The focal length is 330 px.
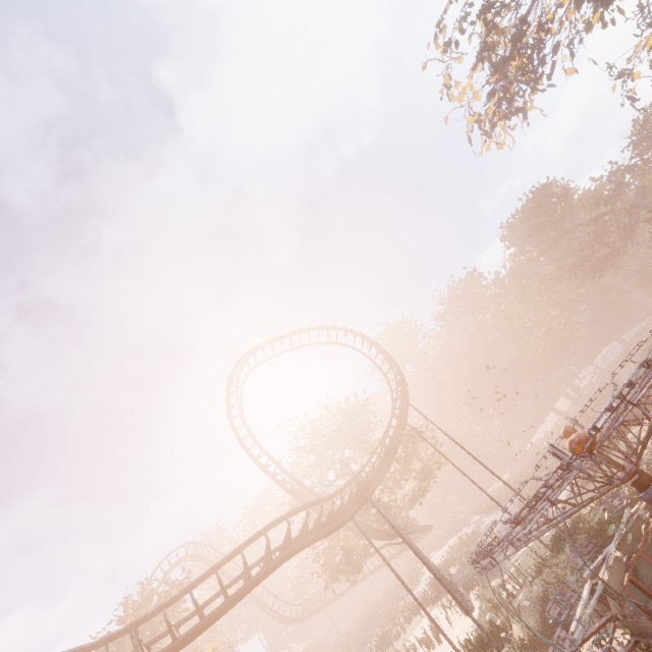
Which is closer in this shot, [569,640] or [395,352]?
[569,640]

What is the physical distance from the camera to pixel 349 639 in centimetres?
4441

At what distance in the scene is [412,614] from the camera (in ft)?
108

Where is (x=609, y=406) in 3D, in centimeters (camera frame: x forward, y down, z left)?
(614, 153, -534)

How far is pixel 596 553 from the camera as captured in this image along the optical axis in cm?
1352

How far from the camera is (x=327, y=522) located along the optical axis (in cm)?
1538

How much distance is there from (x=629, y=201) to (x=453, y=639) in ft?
199

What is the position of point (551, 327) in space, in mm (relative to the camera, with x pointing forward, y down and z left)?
(78625, 369, -54423)

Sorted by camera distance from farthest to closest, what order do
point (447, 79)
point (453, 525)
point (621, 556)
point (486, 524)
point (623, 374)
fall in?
point (623, 374)
point (453, 525)
point (486, 524)
point (447, 79)
point (621, 556)

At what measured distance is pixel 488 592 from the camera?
2489 centimetres

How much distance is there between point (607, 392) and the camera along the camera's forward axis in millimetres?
48938

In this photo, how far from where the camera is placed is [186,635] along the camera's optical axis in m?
10.7

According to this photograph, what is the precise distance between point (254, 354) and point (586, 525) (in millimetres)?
23022

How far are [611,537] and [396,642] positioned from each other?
26.4 metres

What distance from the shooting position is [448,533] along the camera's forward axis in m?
51.8

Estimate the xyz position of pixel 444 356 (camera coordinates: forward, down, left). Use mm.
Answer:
(71500, 6591, -26030)

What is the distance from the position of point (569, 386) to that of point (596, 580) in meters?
65.3

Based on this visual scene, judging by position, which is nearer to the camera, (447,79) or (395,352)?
(447,79)

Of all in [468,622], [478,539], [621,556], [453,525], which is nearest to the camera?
[621,556]

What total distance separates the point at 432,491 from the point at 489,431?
1968 centimetres

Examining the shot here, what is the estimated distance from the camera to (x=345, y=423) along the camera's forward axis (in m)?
34.3

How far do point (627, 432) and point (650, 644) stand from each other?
20914mm

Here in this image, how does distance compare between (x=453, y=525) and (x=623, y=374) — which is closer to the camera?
(x=453, y=525)
